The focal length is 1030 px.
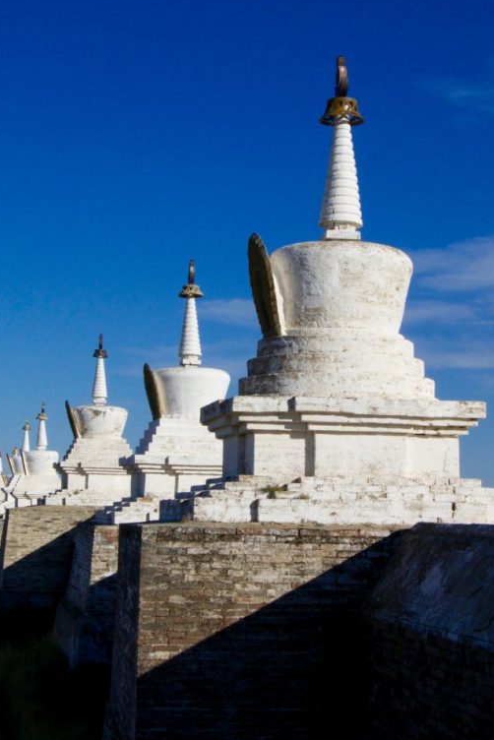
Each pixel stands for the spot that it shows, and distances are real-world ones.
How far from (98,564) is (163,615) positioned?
545 cm

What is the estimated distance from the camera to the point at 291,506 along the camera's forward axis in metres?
7.69

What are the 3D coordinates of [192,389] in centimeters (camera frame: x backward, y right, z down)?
(-1529, -81, 28)

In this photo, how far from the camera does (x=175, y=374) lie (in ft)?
50.5

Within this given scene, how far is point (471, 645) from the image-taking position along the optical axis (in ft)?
17.8

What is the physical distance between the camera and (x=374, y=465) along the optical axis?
8353mm

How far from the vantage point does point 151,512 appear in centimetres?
1246

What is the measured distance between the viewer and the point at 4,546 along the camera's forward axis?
1694cm

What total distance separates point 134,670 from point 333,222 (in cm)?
434

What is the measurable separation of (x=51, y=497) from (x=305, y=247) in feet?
41.4

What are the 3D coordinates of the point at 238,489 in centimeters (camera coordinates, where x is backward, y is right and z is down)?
(-793, -6, 92)

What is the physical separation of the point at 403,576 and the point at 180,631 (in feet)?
5.07

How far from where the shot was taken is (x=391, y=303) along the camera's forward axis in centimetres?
906

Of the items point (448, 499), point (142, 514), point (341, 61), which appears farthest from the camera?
point (142, 514)

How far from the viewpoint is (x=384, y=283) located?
29.5ft

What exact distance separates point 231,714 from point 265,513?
1.48 m

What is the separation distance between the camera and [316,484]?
26.1 ft

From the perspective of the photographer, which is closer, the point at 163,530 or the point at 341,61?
the point at 163,530

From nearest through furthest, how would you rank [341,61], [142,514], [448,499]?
[448,499] → [341,61] → [142,514]

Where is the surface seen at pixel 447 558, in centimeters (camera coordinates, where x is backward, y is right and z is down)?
(-625, 120, 113)

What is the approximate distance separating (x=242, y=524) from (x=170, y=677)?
1144mm

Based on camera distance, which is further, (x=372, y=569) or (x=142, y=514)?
(x=142, y=514)
